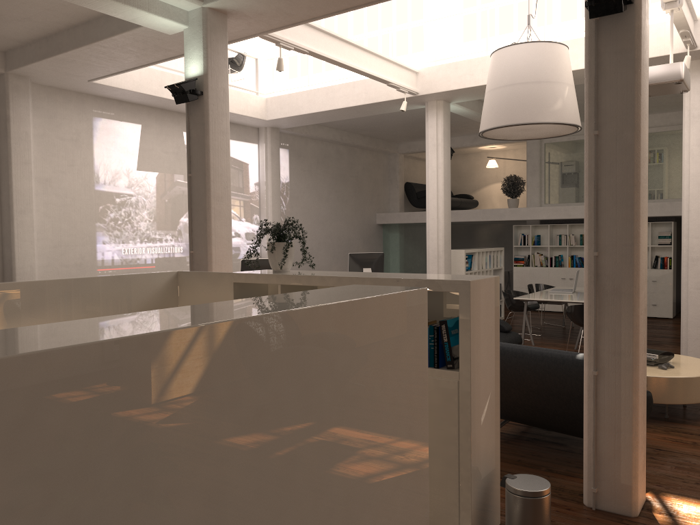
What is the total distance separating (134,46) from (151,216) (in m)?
4.67

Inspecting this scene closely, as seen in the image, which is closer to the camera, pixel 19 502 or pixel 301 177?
pixel 19 502

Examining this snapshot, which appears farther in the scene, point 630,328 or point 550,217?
point 550,217

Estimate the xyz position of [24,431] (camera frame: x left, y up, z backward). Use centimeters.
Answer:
(90, -47, -168)

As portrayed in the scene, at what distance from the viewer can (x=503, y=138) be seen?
895 cm

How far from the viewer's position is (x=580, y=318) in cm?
1065

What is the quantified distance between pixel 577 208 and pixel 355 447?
14760 mm

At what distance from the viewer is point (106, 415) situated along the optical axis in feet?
6.20

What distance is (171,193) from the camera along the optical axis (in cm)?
1316

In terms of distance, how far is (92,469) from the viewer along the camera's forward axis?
185 cm

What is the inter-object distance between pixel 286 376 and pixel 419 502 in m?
1.53

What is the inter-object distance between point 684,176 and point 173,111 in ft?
32.9

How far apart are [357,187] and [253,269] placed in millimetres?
8173

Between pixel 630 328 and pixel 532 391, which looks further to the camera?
pixel 532 391

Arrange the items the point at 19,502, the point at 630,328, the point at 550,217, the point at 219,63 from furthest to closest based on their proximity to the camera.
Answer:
the point at 550,217
the point at 219,63
the point at 630,328
the point at 19,502

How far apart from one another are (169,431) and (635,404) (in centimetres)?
389

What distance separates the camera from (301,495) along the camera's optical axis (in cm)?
268

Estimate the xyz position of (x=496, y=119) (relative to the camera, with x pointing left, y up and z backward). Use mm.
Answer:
(-1953, 1899, -8076)

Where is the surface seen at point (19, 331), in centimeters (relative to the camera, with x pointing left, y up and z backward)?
(114, -24, -209)

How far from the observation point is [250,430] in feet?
7.92

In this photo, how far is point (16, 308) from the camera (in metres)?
4.63

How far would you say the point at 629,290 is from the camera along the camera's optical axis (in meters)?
4.68

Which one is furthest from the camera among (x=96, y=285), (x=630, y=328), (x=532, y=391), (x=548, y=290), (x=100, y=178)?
(x=548, y=290)
